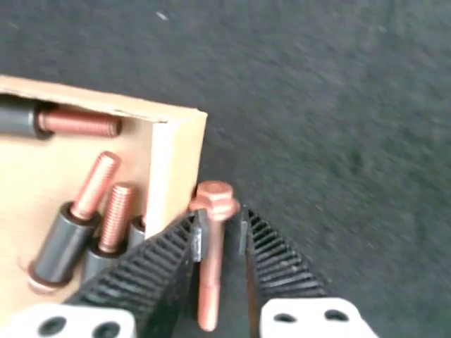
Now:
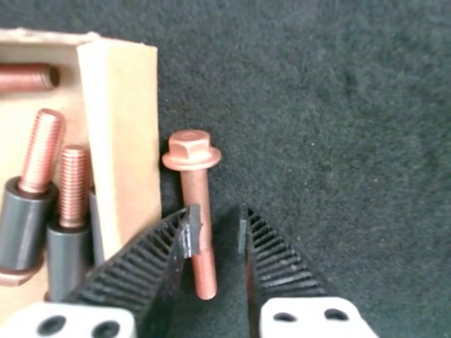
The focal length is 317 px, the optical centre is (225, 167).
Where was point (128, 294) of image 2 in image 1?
on the gripper
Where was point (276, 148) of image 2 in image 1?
[287, 207]
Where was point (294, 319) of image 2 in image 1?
on the gripper
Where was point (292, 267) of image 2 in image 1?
on the gripper
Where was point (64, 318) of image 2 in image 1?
on the gripper
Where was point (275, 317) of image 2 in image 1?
on the gripper
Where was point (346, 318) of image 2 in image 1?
on the gripper
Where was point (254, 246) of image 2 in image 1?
on the gripper
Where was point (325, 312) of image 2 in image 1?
on the gripper
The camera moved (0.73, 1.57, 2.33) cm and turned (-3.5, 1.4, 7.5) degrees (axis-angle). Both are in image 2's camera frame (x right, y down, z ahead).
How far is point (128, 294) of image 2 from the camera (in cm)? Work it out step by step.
Same point in image 1: it moves with the camera, so can't triangulate
Depth ~ 8.4 cm
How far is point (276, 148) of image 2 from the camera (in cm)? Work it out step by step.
Same point in image 1: (287, 207)
Lens distortion: small
With the camera's turn undone = (287, 207) rotated by (3.5, -1.4, -7.5) degrees = (282, 180)
Shift in y = 180 - 148 = 32 px
Pixels from centre = 180 - 167 = 13 px
Depth = (focal length * move down - pixels from centre * move ahead) / shift = (317 * 1.57 - 13 * 2.33) / 32 = (497.69 - 30.29) / 32 = 467.4 / 32 = 14.6 cm
